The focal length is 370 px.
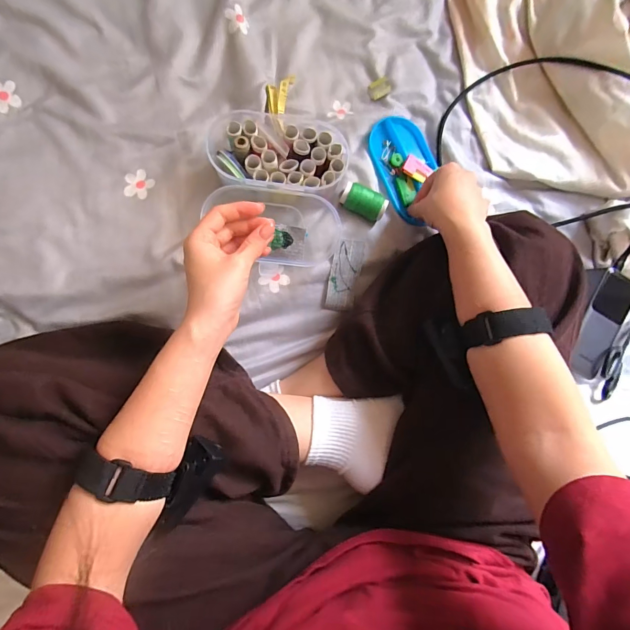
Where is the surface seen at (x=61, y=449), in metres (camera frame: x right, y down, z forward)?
(-0.194, 0.103, 0.284)

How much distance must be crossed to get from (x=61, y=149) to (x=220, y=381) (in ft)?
1.05

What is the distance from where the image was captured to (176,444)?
28.6 cm

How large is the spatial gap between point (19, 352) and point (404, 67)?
54.8cm

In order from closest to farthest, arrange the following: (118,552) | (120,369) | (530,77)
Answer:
(118,552) → (120,369) → (530,77)

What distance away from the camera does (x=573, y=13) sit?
16.85 inches

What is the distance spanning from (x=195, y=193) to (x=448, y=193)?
28.2 cm

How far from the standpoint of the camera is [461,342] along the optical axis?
325 mm

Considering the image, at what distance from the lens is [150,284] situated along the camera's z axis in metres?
0.41

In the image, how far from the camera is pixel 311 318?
1.460 feet

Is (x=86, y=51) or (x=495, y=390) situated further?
(x=86, y=51)

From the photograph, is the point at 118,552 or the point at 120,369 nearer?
the point at 118,552

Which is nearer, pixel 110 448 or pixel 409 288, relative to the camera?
pixel 110 448

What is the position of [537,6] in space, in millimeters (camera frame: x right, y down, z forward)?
(274, -379, 455)

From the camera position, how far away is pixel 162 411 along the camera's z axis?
275mm

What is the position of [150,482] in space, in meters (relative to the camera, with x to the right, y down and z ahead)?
(-0.120, 0.122, 0.271)

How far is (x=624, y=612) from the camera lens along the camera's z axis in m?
0.17

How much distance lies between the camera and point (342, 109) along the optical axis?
473 mm

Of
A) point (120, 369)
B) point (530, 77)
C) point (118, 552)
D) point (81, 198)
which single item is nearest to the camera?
point (118, 552)

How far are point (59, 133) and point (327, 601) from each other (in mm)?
544

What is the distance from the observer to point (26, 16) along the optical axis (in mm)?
413

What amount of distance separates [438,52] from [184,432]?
1.788ft

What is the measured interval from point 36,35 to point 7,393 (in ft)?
1.34
